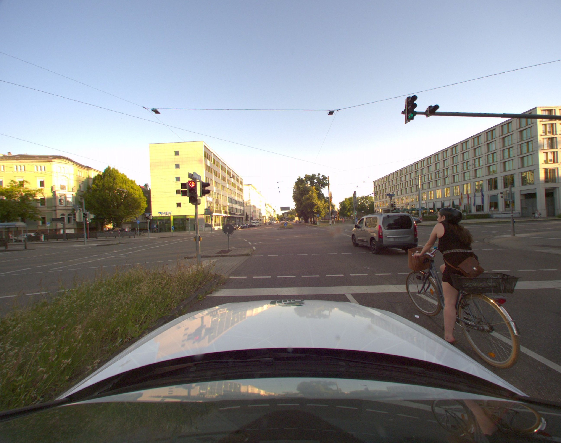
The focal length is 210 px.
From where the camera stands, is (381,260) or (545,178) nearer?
(381,260)

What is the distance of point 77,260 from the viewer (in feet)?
39.4

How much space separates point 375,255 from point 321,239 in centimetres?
804

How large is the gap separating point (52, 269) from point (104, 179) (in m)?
47.5

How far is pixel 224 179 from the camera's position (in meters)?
71.6

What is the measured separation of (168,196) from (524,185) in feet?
274

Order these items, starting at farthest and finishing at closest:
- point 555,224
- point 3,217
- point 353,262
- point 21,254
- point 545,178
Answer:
point 545,178 > point 3,217 > point 555,224 > point 21,254 > point 353,262

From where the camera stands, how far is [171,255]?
11.6m

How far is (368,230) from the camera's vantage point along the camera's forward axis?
1015cm

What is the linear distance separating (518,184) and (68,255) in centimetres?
7674

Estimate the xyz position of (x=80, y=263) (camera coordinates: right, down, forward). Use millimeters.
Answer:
(-10774, 2235, 11072)

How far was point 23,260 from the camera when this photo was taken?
1336 cm

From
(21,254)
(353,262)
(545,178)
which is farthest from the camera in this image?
(545,178)

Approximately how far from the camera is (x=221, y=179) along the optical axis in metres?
68.3

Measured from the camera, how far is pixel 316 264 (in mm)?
7592

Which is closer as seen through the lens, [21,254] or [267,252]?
[267,252]

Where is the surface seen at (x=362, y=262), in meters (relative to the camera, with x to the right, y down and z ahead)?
(2.88, 1.53, 7.70)

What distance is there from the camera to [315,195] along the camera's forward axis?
5814 centimetres

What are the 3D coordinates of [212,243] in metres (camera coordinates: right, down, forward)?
(-5.77, 1.86, 16.84)

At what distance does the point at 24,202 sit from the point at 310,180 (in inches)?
2543

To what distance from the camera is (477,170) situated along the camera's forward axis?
58532mm

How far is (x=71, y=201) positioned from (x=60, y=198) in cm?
193

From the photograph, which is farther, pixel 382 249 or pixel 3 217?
pixel 3 217
